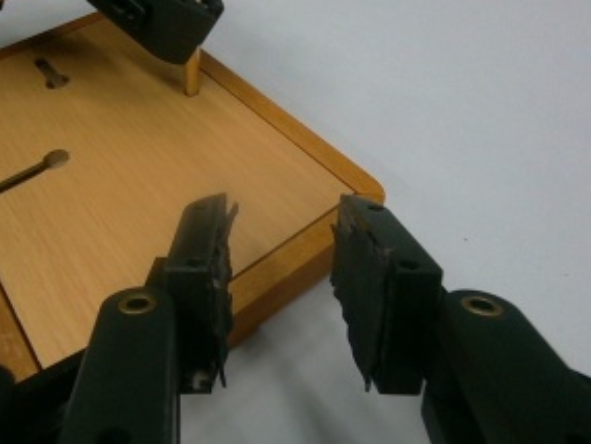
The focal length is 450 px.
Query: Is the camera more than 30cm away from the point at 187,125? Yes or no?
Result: no
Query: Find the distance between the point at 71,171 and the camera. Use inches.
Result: 5.8in.
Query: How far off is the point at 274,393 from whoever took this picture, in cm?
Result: Depth: 12.7cm.
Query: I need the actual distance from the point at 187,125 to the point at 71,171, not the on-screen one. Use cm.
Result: roughly 4.5cm
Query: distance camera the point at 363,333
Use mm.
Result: It's 83mm away.
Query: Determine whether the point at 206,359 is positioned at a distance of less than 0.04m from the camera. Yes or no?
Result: no
